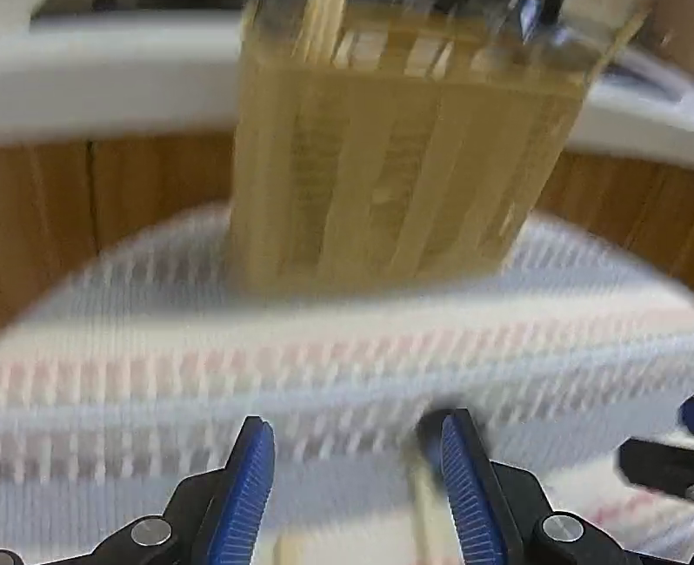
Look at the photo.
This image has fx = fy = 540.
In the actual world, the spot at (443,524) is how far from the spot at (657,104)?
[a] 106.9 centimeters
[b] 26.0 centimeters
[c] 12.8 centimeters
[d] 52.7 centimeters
[d]
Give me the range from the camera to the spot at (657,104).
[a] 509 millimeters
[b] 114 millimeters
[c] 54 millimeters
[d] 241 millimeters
[a]
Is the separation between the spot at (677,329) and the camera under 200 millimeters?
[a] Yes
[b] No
[b]
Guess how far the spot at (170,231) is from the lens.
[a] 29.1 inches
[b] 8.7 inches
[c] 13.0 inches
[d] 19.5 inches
[c]
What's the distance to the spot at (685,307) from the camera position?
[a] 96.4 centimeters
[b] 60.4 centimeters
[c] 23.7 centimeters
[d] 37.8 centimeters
[d]
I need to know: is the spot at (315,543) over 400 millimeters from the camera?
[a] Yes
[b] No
[b]
